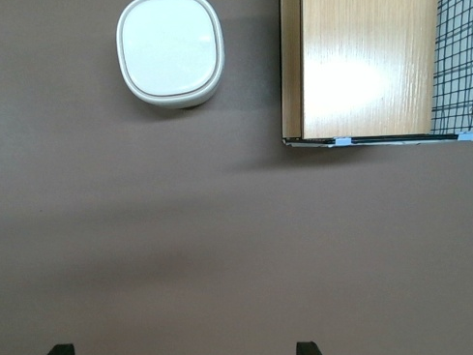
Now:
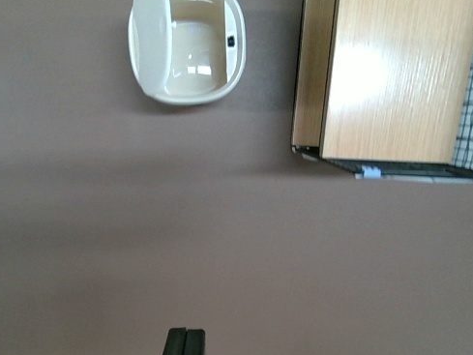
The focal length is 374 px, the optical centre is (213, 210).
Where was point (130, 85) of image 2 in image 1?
[127, 97]
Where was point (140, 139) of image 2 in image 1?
[140, 146]
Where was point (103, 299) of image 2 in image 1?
[117, 302]
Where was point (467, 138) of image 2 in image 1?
[441, 107]
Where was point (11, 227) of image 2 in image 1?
[28, 239]
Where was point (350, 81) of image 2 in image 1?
[322, 65]
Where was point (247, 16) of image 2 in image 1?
[227, 24]
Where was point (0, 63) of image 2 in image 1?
[10, 89]
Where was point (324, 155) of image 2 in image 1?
[306, 136]
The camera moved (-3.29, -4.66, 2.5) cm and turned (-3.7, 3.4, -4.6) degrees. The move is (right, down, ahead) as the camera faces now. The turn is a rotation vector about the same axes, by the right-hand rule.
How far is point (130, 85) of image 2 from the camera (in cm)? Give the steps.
Match in image 1: (127, 97)
Lens distortion: small
Without the rotation = (127, 97) rotated by (3.7, -3.4, 4.6) degrees = (112, 60)
Disparity in y = 60 - 85 = -25 px
Pixels from centre = 60 - 210 = -150 px
Depth = (focal length * move down - pixels from centre * move ahead) / disparity = (374 * (-4.66) - (-150) * 2.5) / (-25) = (-1742.84 - (-375)) / (-25) = -1367.84 / (-25) = 54.7 cm
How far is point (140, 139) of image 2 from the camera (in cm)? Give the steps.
Match in image 1: (140, 146)
Lens distortion: small
Without the rotation = (140, 146) rotated by (3.7, -3.4, 4.6) degrees = (122, 113)
Disparity in y = 113 - 139 = -26 px
Pixels from centre = 113 - 210 = -97 px
Depth = (focal length * move down - pixels from centre * move ahead) / disparity = (374 * (-4.66) - (-97) * 2.5) / (-26) = (-1742.84 - (-242.5)) / (-26) = -1500.34 / (-26) = 57.7 cm
